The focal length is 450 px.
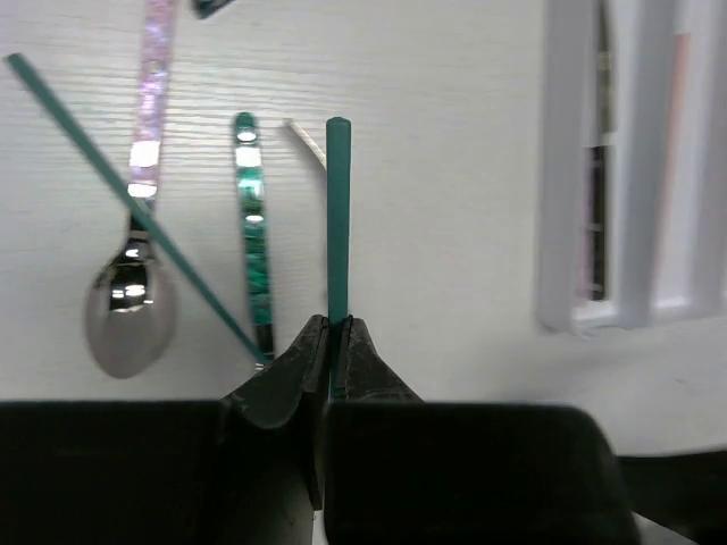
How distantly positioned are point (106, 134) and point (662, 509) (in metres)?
0.327

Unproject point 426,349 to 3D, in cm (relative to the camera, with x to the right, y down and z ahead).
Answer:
(4.9, 4.9, 30.3)

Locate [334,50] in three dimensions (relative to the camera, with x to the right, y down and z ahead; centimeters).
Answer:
(-1.1, -12.8, 25.0)

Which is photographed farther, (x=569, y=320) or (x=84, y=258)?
(x=569, y=320)

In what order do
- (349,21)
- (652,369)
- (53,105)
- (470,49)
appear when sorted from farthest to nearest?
(652,369), (470,49), (349,21), (53,105)

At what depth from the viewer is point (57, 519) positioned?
0.029 metres

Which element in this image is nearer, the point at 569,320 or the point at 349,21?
the point at 349,21

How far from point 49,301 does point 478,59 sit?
28.3 cm

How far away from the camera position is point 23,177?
0.694 ft

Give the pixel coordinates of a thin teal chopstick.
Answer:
(337, 217)

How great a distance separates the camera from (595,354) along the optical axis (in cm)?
35.6

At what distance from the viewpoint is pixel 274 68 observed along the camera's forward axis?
24.1 centimetres

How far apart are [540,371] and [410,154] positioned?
194 millimetres

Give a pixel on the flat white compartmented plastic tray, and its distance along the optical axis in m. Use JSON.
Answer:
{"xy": [562, 170], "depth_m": 0.311}

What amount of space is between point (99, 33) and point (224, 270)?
130mm

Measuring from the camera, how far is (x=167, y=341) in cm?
22.9

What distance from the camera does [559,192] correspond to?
0.312 meters

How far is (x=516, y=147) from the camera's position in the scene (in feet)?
0.983

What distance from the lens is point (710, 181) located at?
1.191ft
